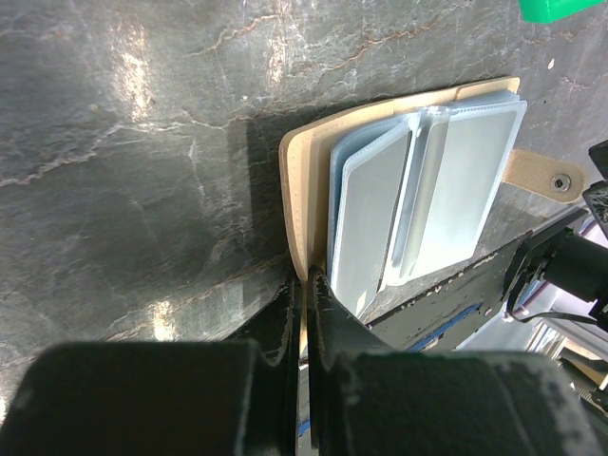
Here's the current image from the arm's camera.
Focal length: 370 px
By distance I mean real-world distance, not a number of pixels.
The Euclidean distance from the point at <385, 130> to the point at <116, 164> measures 9 cm.
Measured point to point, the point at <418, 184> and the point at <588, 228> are 48 cm apart.
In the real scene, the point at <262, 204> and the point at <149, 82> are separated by 5 cm, point to point.
